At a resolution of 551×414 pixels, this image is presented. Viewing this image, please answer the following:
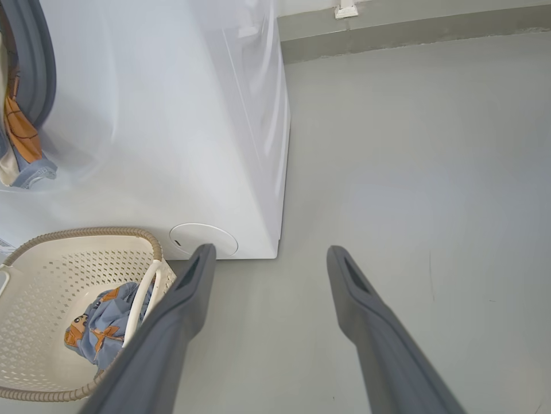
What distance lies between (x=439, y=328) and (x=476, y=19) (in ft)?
2.54

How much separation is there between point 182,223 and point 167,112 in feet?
0.57

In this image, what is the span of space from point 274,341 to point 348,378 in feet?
0.32

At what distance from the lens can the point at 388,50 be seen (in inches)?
30.15

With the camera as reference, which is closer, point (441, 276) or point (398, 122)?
point (441, 276)

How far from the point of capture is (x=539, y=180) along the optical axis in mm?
433

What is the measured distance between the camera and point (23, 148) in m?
0.26

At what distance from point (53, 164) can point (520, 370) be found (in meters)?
0.54

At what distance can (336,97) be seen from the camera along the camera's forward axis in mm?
678

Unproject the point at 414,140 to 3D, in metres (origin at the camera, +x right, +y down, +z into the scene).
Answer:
(0.262, -0.126, 0.540)

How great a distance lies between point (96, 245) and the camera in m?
0.41

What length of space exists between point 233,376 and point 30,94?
37.8 centimetres

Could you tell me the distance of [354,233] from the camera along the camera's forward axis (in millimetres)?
442

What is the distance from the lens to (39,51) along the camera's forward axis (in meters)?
0.22

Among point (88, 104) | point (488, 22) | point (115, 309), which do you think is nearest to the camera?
point (88, 104)

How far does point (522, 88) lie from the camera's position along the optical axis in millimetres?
571

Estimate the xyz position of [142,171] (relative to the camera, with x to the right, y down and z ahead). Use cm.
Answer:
(-14.5, -3.8, 29.8)

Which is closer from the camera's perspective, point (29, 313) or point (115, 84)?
point (115, 84)

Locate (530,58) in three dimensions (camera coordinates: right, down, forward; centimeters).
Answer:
(57.4, -33.3, 62.9)

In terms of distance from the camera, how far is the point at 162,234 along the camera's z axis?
39.9cm

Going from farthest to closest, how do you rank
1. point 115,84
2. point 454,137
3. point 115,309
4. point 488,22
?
point 488,22 → point 454,137 → point 115,309 → point 115,84

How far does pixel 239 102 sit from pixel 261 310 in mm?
276

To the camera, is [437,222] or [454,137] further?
[454,137]
